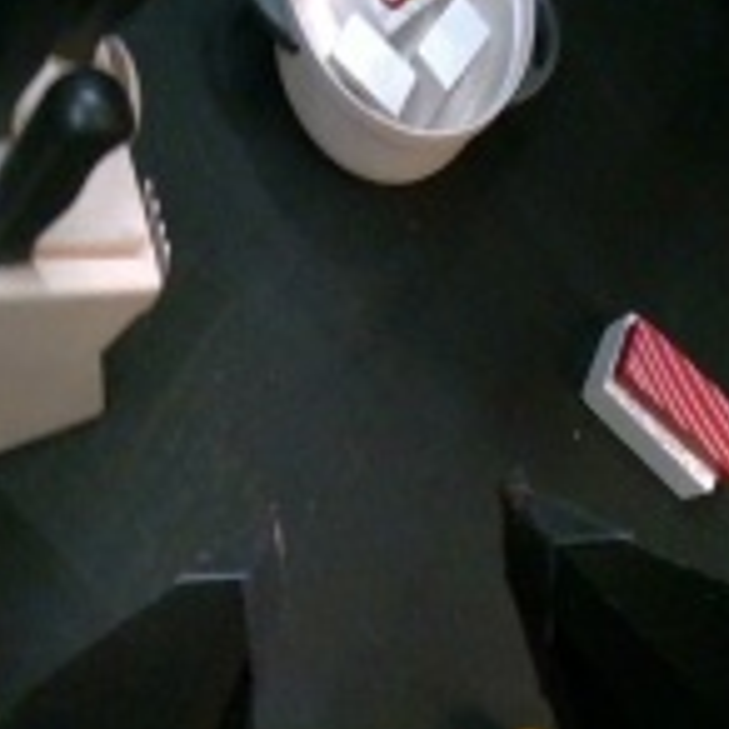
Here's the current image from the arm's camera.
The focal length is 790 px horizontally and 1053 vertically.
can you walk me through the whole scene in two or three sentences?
a dark surface is seen from above, with two dark gripper fingers reaching in from the bottom. there's a pale block with a black handle sticking out on the left, and a white pot with dark handles at the top holding a few white pieces. on the right sits a small white object with a red and white striped side.
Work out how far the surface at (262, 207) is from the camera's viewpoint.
about 0.356 metres
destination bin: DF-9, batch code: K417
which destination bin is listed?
the destination bin is DF-9.
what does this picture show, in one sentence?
it shows a gripper's view of a dark surface with a light-coloured knife block, a white pot with some pieces inside, and a small red-striped object.
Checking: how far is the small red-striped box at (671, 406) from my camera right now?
about 0.367 metres
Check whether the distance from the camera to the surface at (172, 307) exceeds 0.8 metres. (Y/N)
N
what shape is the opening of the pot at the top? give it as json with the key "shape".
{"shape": "round"}
